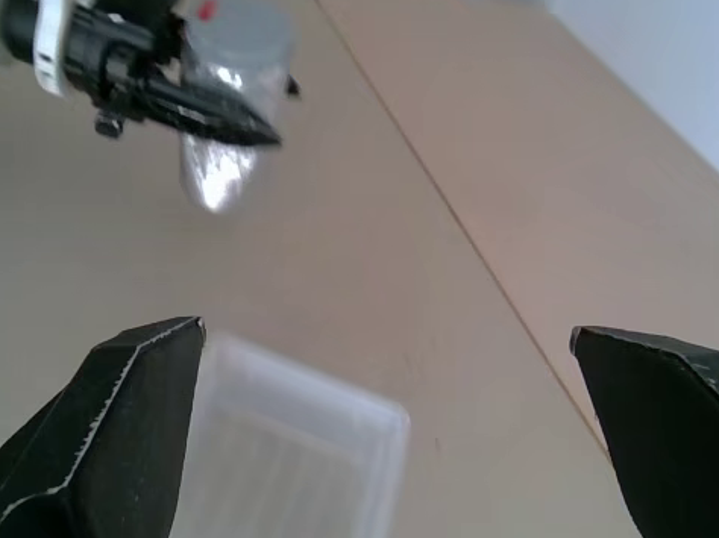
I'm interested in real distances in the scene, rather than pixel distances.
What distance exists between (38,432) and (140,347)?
18mm

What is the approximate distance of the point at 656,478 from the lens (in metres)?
0.082

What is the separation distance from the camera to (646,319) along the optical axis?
0.478m

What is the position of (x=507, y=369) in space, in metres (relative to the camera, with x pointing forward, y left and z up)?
(0.396, -0.097, -0.066)

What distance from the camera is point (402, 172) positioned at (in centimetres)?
50.8

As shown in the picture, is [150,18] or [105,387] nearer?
[105,387]

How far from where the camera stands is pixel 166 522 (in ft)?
0.275

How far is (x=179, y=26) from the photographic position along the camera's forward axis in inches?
11.74

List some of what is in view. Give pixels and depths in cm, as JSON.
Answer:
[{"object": "jar", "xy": [234, 61], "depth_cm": 28.1}]

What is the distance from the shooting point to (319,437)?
12.47 inches

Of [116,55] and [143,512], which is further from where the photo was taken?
[116,55]

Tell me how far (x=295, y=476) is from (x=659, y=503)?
243 millimetres

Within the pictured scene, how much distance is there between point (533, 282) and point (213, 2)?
303 mm

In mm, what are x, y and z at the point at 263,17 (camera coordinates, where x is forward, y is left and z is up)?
(303, 49, 128)

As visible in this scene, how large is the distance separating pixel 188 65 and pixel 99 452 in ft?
0.848

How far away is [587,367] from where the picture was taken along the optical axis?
4.03 inches

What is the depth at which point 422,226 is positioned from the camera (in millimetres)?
468

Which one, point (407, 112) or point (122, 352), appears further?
point (407, 112)
